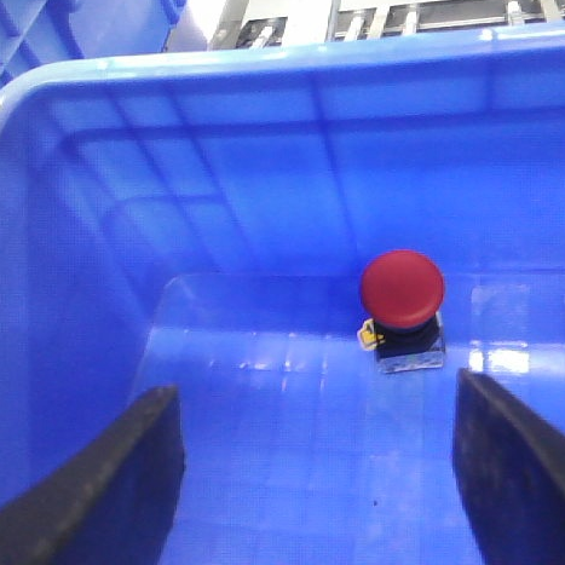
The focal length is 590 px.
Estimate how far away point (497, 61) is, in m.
0.216
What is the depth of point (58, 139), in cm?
27.3
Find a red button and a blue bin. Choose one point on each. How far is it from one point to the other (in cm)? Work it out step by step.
Red button: at (401, 286), depth: about 26.1 cm
Blue bin: at (143, 223), depth: about 33.5 cm
Gap in the image plane: about 13.9 cm
Depth gap = 33.5 - 26.1 = 7.4 cm
Total distance = sqrt(gap in the image plane^2 + depth gap^2) = sqrt(13.9^2 + 7.4^2) = 15.7 cm
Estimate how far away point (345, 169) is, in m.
0.275
